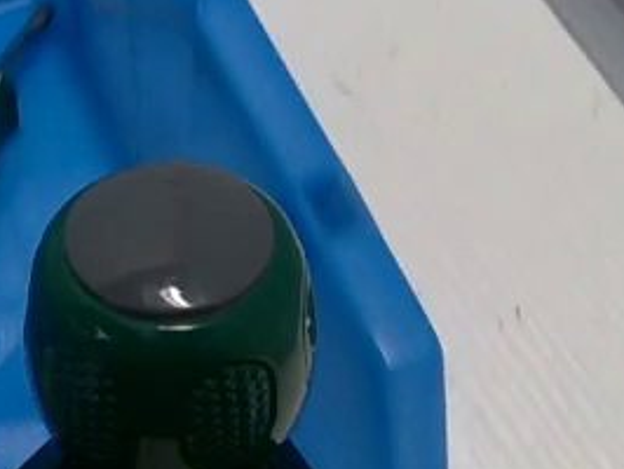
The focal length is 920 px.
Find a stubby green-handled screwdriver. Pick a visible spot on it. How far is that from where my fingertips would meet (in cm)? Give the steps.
Where the fingertips would meet: pixel (172, 449), depth ≈ 14.9 cm
Stubby green-handled screwdriver: pixel (170, 322), depth ≈ 9.9 cm
Forward = object depth - fingertip depth = 9.9 - 14.9 = -5.0 cm
Right of the fingertips ≈ 0.2 cm
Down from the fingertips ≈ -1.9 cm
Distance = √(forward² + right² + down²) = √((-5.0)² + 0.2² + (-1.9)²) = 5.4 cm
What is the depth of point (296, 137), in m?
0.159
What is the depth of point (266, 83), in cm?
16.3
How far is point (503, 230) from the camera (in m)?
0.281
